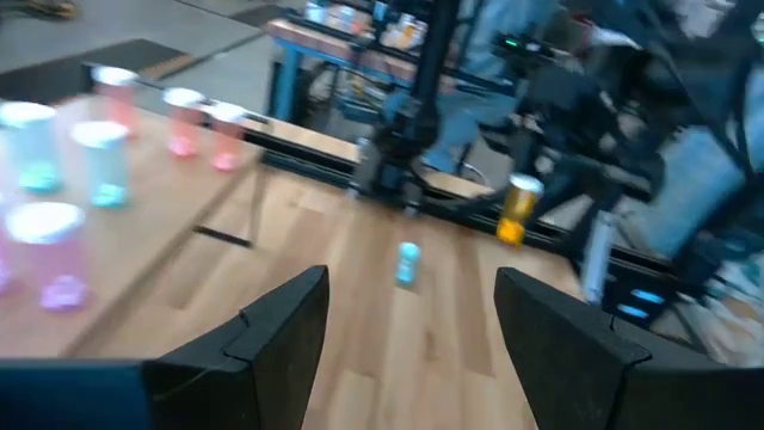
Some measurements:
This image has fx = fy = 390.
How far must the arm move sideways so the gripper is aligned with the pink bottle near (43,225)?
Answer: 18.2 cm left
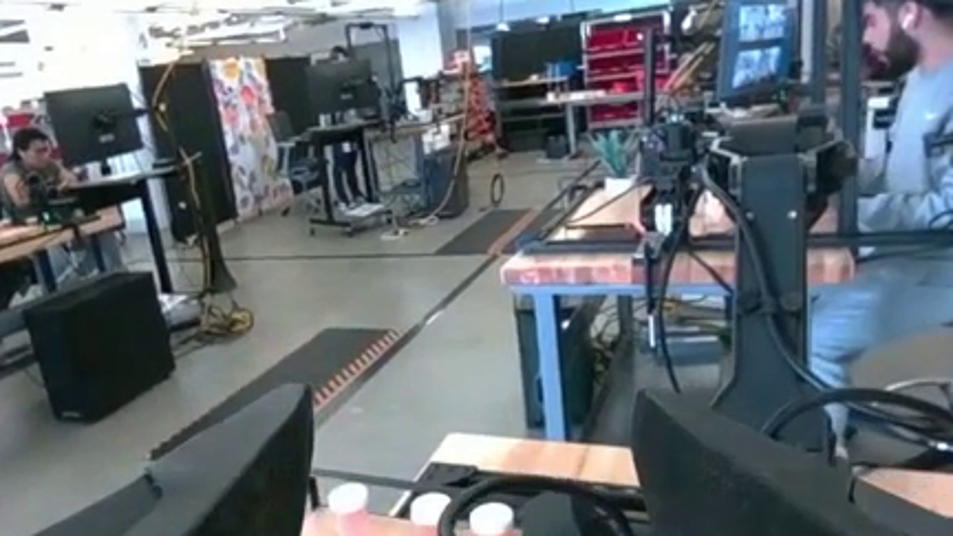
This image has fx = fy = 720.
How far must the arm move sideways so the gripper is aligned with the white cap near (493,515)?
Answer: 3.5 cm right
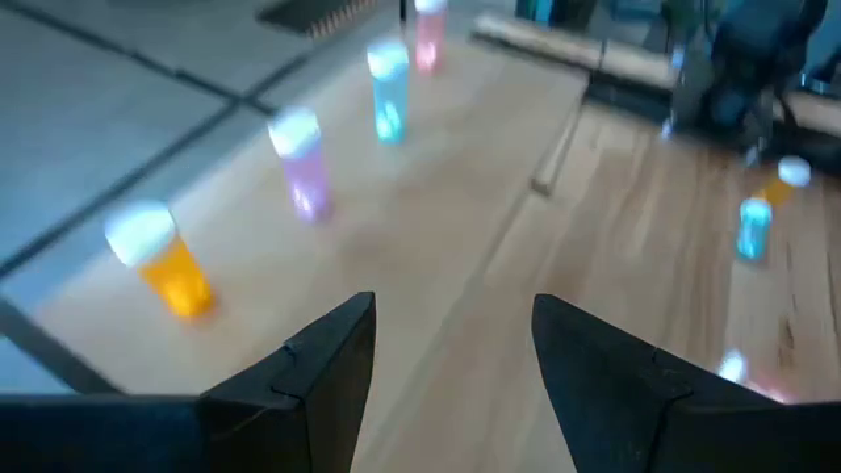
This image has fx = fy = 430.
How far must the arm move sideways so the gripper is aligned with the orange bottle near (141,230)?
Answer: 13.3 cm left
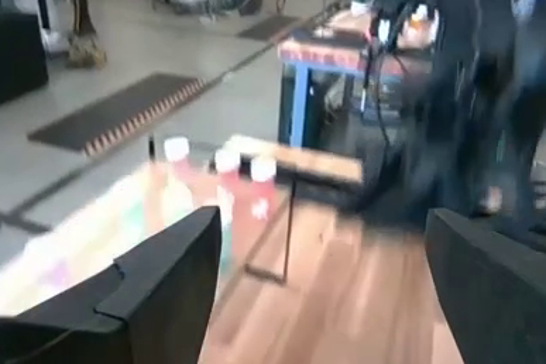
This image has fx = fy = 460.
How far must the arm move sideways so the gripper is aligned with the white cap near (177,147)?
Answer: 14.1 cm left
